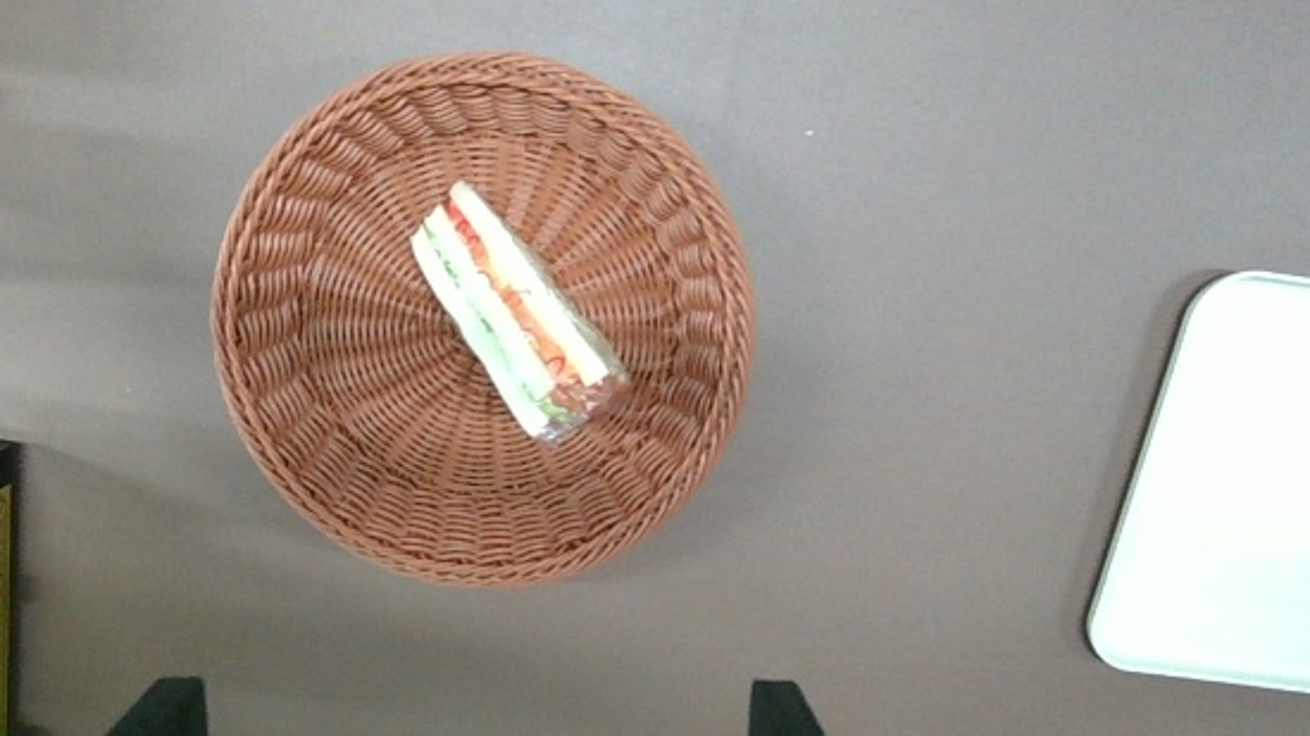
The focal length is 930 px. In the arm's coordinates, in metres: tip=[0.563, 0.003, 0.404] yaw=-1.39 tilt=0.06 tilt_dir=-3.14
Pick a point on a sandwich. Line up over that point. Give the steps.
Sandwich: pixel (518, 313)
Where the gripper would land: (531, 375)
Gap right in the image ≈ -0.007 m
Gap up in the image ≈ 0.027 m
Image right, in the arm's axes = (cos(yaw), sin(yaw)) = (cos(-1.39), sin(-1.39)) = (0.180, -0.984)
Image up, in the arm's axes = (-sin(yaw), cos(yaw)) = (0.984, 0.180)
Move = gap right * image right + gap up * image up = -0.007 * (0.180, -0.984) + 0.027 * (0.984, 0.180) = (0.025, 0.012) m
Target = tip + move = (0.563, 0.003) + (0.025, 0.012) = (0.588, 0.015) m
Length of the move = sqrt(0.025^2 + 0.012^2) = 0.028 m
Already lined up (within 0.02 m)? 0.028 >= 0.02, so no
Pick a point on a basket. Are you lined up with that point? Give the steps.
Basket: pixel (346, 410)
Where the gripper would land: (531, 375)
Gap right in the image ≈ -0.115 m
Gap up in the image ≈ -0.043 m
Image right, in the arm's axes = (cos(yaw), sin(yaw)) = (cos(-1.39), sin(-1.39)) = (0.180, -0.984)
Image up, in the arm's axes = (-sin(yaw), cos(yaw)) = (0.984, 0.180)
Move = gap right * image right + gap up * image up = -0.115 * (0.180, -0.984) + (-0.043) * (0.984, 0.180) = (-0.063, 0.105) m
Target = tip + move = (0.563, 0.003) + (-0.063, 0.105) = (0.500, 0.108) m
Length of the move = sqrt((-0.063)^2 + 0.105^2) = 0.122 m
Lined up (within 0.02 m)? 0.122 >= 0.02, so no
